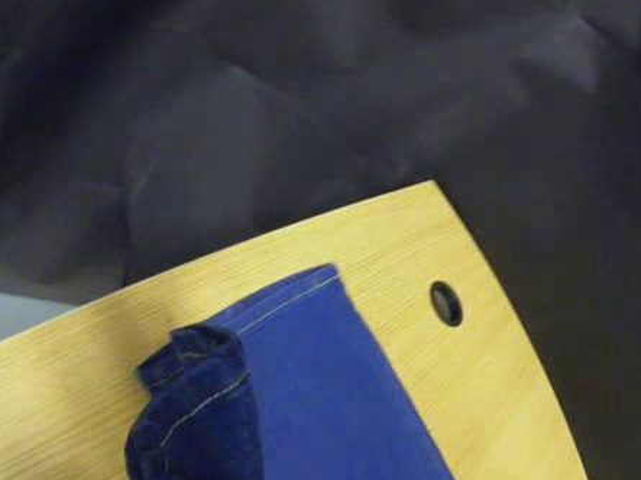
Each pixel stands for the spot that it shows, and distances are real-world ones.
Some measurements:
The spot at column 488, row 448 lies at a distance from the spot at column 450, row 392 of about 9.6 cm.
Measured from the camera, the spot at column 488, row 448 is 45.5 cm away.
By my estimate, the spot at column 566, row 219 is 53.6 cm from the camera.
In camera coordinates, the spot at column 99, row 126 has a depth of 68.4 cm.
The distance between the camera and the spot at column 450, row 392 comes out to 46.1 cm.
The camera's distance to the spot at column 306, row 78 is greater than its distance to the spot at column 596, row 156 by 16.8 cm.
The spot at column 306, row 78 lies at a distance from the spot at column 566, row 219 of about 41.3 cm.
